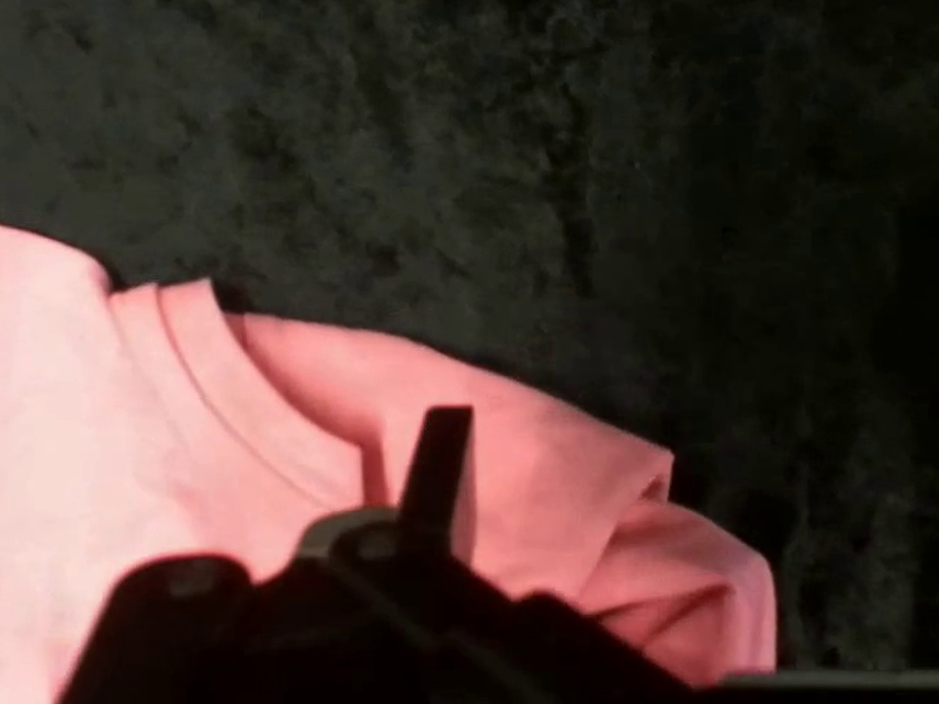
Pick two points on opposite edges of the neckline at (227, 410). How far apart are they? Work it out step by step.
True size ≈ 2.1 cm
Edge pixels: (192, 442), (267, 375)
Size in pixels = √((267 − 192)² + (442 − 375)²) = 101 px
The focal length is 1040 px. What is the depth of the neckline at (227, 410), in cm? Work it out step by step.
Depth = focal length × true size / size in pixels = 1040 × 2.1 / 101 = 21.6 cm
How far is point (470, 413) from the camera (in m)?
0.153
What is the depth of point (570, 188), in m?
0.225
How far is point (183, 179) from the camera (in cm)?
23.3
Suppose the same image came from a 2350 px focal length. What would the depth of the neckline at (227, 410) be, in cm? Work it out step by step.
Depth = focal length × true size / size in pixels = 2350 × 2.1 / 101 = 48.9 cm
